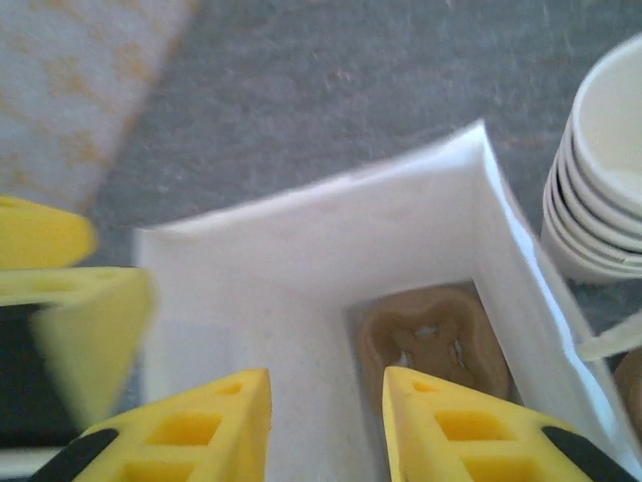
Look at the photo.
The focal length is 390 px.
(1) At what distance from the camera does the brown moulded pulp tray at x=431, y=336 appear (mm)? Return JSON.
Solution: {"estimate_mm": 321}
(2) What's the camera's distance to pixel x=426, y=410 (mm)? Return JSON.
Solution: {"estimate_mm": 69}
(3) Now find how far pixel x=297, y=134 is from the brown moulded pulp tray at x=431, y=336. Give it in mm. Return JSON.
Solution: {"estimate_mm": 274}
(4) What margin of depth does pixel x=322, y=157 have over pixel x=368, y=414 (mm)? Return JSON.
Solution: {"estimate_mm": 133}
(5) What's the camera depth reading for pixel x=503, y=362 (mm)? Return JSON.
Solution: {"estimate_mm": 275}
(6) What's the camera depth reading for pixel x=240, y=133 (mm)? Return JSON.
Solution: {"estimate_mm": 492}
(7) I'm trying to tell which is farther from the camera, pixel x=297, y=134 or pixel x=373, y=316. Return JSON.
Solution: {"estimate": "pixel x=297, y=134"}
